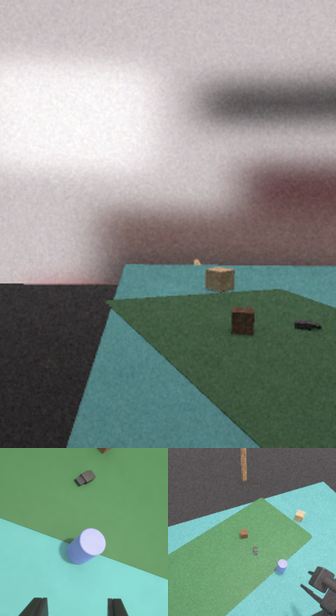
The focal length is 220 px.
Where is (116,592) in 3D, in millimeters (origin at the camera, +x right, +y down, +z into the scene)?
(44, 82, 298)

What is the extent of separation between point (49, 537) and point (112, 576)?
0.332 feet

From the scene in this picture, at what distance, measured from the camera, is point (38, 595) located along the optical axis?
260mm

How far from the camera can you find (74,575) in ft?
0.93

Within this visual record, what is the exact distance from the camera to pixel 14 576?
258 millimetres

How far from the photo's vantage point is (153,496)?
0.39 metres

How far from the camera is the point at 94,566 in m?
0.30

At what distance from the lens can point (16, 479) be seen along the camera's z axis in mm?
301

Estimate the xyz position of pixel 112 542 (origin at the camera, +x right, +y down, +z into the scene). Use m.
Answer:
(0.043, 0.016, 0.323)

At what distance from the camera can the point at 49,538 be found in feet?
0.95

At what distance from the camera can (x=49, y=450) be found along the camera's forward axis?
338 millimetres

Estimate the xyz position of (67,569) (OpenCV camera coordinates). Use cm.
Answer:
(-2.1, 4.8, 28.4)

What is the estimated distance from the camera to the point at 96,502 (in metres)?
0.34
